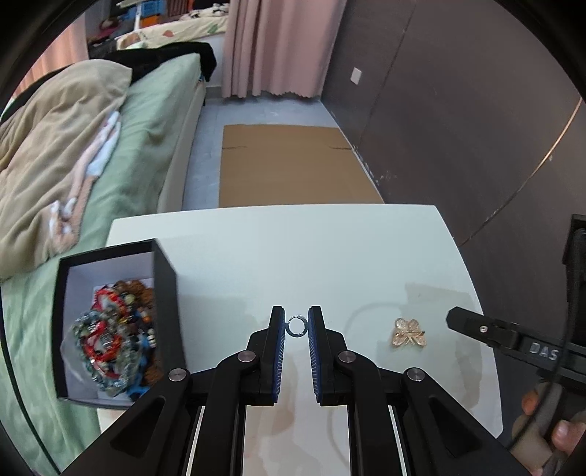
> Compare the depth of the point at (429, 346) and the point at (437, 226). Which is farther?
The point at (437, 226)
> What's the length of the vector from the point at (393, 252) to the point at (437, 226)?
About 10.3cm
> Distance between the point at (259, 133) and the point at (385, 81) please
About 68.4cm
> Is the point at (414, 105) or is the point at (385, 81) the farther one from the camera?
The point at (385, 81)
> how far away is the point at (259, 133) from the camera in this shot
About 105.1cm
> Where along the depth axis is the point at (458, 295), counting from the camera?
About 22.2cm
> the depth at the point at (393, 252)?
About 23.8cm
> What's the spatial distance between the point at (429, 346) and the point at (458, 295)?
About 8.4cm
